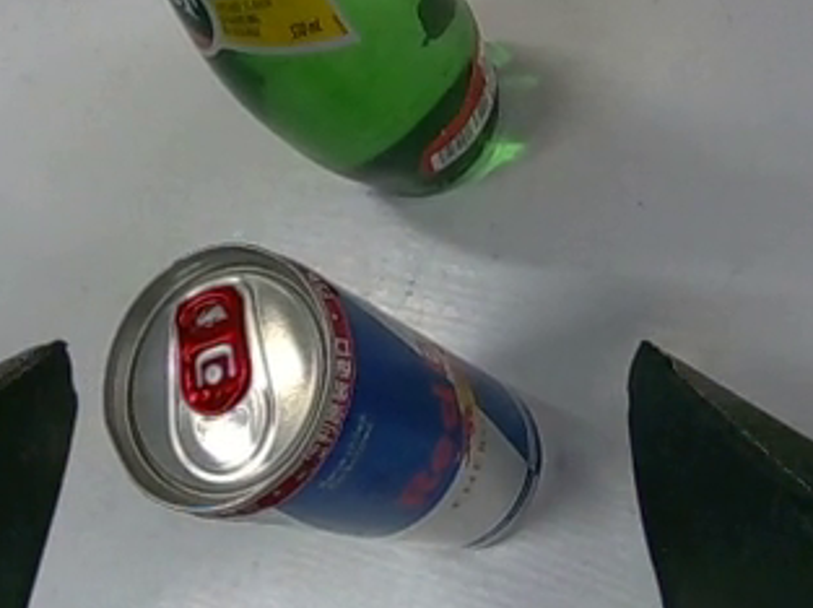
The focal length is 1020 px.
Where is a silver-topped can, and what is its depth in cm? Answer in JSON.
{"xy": [266, 396], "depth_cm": 18.5}
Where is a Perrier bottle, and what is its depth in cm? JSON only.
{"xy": [323, 14], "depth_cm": 24.7}
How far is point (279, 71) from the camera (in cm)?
25.9
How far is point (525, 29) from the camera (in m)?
0.34
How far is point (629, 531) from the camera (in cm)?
28.1
